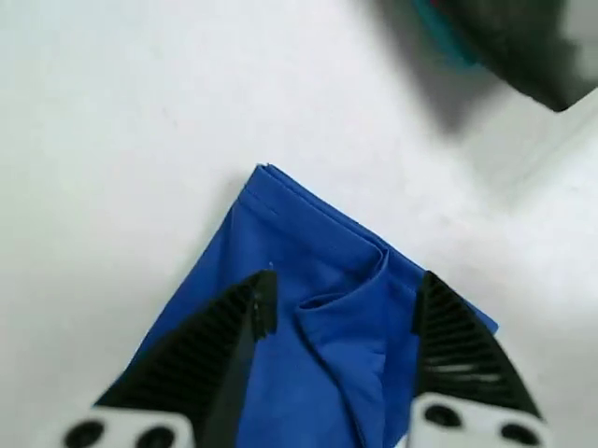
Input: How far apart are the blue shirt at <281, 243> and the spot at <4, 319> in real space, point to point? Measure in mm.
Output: 186 mm
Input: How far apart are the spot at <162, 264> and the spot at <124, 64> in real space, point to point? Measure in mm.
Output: 127 mm
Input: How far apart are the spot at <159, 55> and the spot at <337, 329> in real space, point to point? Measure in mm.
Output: 196 mm
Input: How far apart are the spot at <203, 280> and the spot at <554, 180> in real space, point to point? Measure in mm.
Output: 204 mm
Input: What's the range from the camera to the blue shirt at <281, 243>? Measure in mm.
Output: 233 mm
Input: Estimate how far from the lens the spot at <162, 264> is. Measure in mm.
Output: 256 mm
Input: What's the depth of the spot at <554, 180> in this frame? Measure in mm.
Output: 235 mm
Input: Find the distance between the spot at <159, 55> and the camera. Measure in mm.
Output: 262 mm
